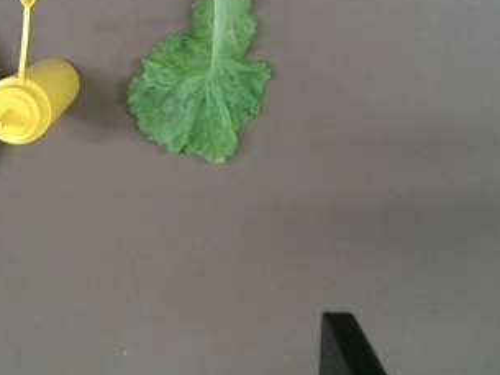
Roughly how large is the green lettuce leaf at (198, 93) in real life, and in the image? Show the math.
Actual span ≈ 14.1 cm
Endpoints: (160, 145), (254, 17)
Span in the image = √((254 - 160)² + (145 - 17)²) = 159 px
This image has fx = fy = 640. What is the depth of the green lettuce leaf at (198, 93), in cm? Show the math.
Distance = focal length × actual span / span in the image = 640 × 14.1 / 159 = 56.8 cm
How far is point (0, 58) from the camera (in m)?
0.568
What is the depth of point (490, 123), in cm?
58.5
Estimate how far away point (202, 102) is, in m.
0.560
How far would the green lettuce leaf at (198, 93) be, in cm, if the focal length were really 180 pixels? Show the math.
Distance = focal length × actual span / span in the image = 180 × 14.1 / 159 = 16.0 cm
